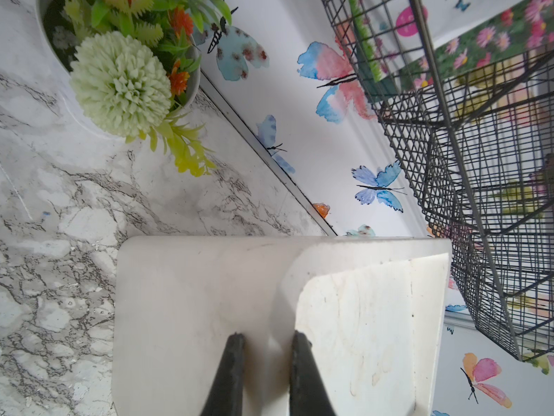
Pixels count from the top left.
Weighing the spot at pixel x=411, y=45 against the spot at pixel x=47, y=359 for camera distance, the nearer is the spot at pixel x=411, y=45.
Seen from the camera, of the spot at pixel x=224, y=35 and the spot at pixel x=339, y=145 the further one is the spot at pixel x=339, y=145.
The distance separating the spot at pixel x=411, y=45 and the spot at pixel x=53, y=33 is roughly 26.6 cm.
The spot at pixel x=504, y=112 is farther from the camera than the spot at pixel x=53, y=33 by 11.7 cm.
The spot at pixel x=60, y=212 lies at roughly 23.8 cm from the camera.
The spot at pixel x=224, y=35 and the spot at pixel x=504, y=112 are 36.0 cm apart.
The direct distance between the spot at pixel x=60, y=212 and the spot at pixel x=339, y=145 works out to 41.0 cm.
